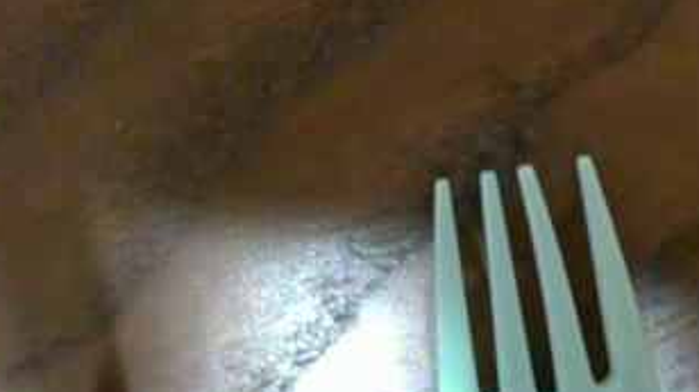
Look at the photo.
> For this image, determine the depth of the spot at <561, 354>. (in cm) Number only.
7.7
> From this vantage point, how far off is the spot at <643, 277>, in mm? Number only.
81
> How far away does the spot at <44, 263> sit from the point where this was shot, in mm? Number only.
90
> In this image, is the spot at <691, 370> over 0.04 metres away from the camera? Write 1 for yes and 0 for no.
1
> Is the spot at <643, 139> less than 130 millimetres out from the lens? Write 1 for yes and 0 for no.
1
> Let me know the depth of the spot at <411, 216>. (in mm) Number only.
82
